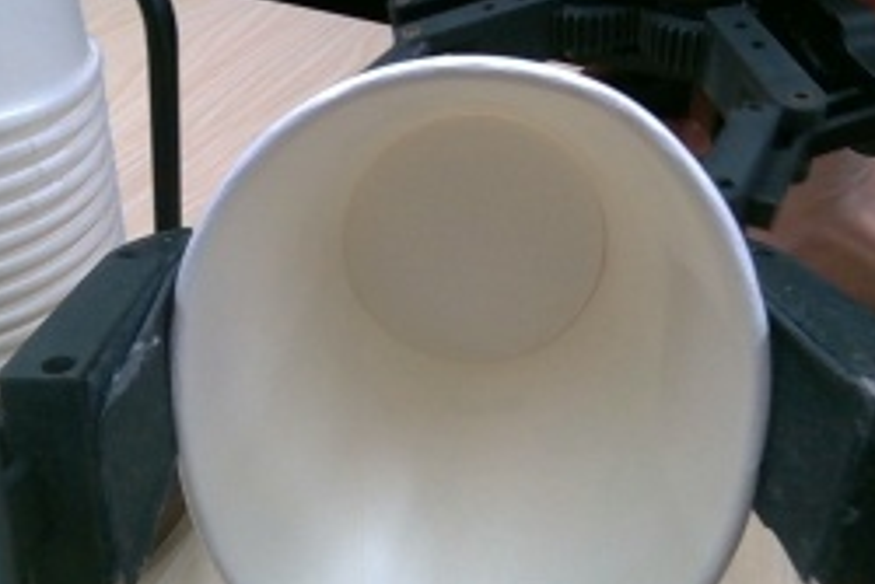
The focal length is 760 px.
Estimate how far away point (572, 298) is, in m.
0.115
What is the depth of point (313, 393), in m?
0.101
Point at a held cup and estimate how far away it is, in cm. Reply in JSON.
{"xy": [470, 337], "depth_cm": 12.2}
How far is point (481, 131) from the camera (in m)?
0.102
